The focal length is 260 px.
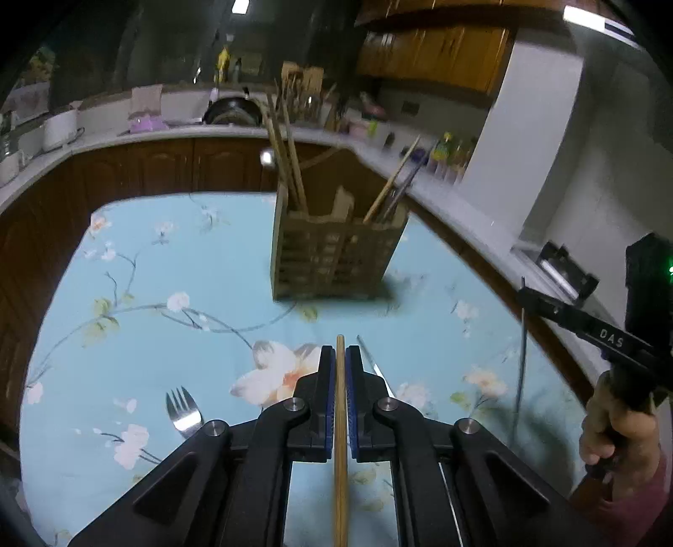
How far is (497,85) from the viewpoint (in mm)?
701

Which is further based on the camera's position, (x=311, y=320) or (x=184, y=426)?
(x=311, y=320)

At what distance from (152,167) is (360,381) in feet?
3.96

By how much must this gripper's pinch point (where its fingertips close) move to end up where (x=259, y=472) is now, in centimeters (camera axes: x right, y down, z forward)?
(-1.9, 1.2, -7.7)

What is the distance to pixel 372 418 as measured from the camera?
79 millimetres

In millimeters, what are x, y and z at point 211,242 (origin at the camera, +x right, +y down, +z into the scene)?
(-201, -69, 397)

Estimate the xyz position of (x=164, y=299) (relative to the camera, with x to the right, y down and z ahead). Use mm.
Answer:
(-219, 18, 293)

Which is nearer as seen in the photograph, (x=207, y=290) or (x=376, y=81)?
(x=207, y=290)

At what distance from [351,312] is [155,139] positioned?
1.07 metres

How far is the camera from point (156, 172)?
87.0 cm

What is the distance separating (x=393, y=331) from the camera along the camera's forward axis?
1.165ft

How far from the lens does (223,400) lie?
228 mm

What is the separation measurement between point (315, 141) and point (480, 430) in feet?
4.14

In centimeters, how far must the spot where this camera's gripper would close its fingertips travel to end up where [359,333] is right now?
21.1

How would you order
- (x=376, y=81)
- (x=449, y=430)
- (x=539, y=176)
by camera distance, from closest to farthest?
1. (x=449, y=430)
2. (x=539, y=176)
3. (x=376, y=81)

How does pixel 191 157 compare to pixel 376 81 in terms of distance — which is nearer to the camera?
pixel 191 157

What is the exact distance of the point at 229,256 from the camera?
384 millimetres

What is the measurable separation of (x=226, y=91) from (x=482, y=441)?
5.763 feet

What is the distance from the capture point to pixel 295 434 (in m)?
0.07

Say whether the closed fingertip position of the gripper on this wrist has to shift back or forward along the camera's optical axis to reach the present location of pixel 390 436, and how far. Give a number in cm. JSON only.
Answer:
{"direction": "back", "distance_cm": 5.9}

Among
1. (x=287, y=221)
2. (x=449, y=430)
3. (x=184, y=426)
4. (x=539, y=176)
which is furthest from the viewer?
(x=539, y=176)

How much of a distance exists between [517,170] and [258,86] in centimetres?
143.3

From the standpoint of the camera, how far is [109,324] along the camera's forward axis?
24.0 cm

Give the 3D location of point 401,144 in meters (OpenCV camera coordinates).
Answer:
(0.398, -0.879, 1.492)

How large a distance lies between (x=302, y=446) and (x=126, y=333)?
0.962 ft

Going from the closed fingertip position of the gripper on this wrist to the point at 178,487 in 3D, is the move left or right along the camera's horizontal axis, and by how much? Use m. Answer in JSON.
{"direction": "left", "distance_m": 0.042}

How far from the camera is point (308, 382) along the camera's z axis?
0.10 meters
